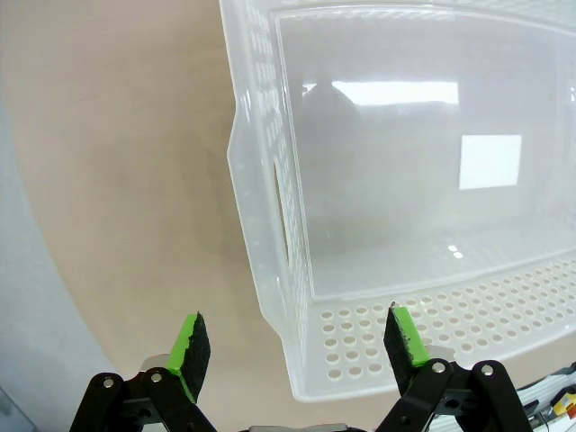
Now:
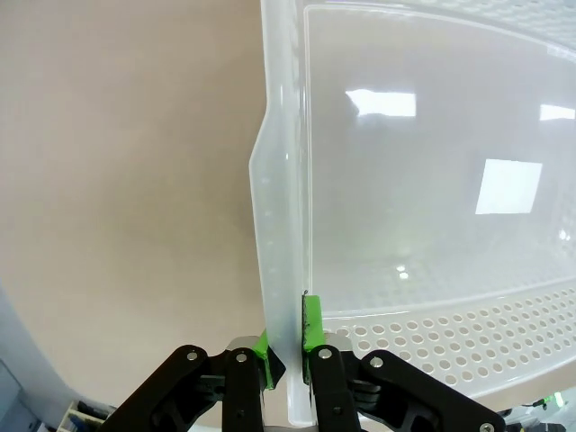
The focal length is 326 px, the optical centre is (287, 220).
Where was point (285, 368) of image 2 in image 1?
on the gripper
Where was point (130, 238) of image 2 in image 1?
[360, 194]
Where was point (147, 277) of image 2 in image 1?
[368, 245]
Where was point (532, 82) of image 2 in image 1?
out of view
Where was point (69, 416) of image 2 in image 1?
out of view
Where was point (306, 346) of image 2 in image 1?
on the gripper
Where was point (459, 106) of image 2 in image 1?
out of view
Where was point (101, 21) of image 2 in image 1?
out of view
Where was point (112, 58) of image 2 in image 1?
out of view
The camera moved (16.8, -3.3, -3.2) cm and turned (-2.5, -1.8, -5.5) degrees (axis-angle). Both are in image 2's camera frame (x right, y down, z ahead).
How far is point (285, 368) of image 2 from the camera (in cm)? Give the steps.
In image 1: it moves with the camera, so can't triangulate
Depth by eye ≈ 11.6 cm
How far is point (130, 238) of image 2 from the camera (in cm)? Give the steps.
In image 1: (360, 194)
Lens distortion: too large to triangulate
Depth by eye ≈ 22.2 cm
